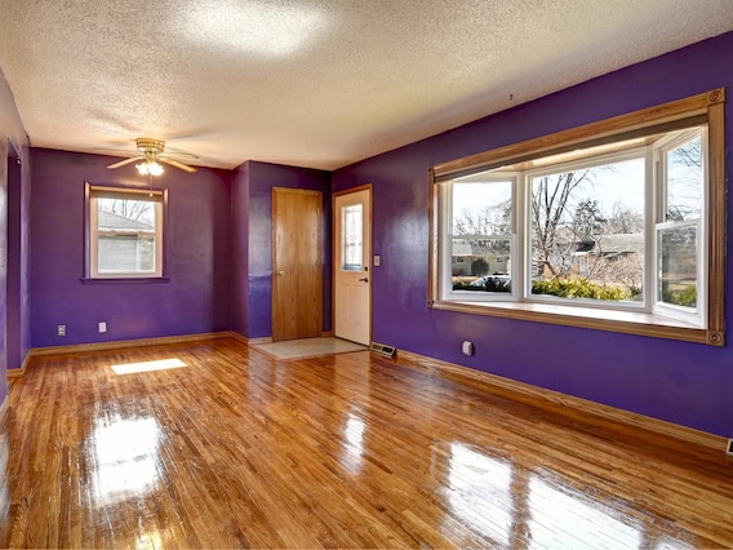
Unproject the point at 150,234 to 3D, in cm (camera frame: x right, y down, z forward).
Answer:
(-293, -55, 614)

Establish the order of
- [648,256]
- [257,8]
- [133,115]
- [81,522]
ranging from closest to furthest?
[81,522]
[257,8]
[648,256]
[133,115]

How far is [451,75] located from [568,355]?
7.54 feet

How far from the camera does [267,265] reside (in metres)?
6.22

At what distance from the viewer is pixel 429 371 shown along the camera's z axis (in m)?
4.68

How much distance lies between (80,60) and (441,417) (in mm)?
3516

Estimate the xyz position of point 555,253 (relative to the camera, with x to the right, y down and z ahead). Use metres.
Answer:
(1.83, -0.20, 4.23)

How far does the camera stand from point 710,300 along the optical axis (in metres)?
2.62

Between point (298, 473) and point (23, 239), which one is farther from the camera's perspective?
point (23, 239)

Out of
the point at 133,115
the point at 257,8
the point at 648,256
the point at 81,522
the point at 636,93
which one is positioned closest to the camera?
the point at 81,522

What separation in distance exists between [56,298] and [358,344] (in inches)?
148

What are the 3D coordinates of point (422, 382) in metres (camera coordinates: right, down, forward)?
(0.54, 1.03, 4.22)

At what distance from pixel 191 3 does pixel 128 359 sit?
13.7ft

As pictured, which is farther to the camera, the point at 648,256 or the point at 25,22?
the point at 648,256

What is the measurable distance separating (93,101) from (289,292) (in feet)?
10.8

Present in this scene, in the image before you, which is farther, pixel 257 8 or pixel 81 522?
pixel 257 8

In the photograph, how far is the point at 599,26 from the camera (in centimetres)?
252

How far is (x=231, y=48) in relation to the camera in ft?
9.32

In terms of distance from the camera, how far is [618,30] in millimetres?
2558

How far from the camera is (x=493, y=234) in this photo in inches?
182

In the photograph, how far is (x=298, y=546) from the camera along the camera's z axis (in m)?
1.79

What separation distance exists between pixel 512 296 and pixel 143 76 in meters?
3.73

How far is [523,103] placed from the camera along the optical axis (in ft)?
12.3
